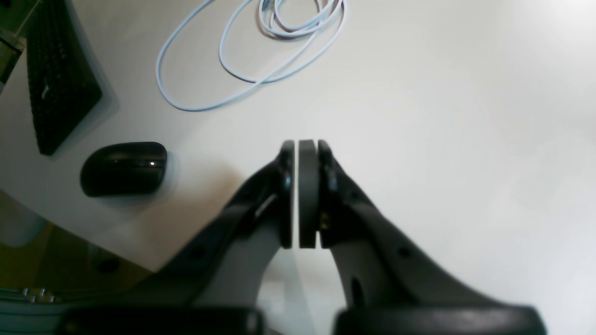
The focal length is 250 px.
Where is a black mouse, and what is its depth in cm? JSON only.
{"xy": [123, 168], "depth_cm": 26.5}
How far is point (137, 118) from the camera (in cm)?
32.9
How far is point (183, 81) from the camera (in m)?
0.325
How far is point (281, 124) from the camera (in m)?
0.254
